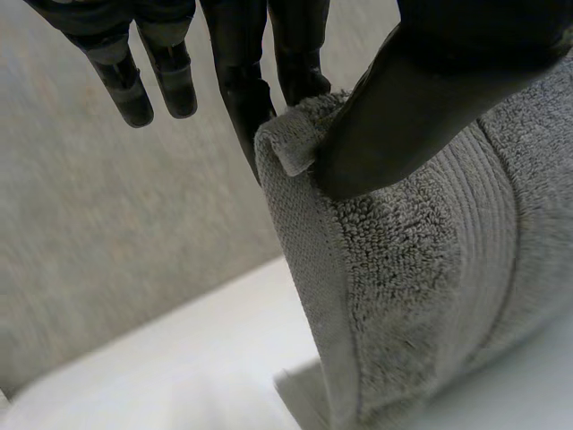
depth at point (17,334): 586 mm.
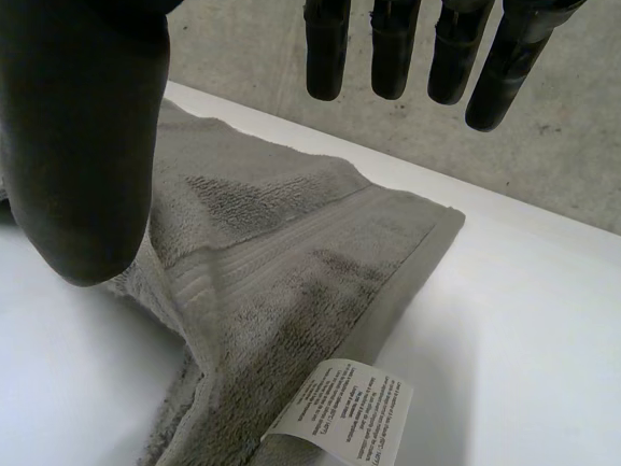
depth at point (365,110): 672 mm.
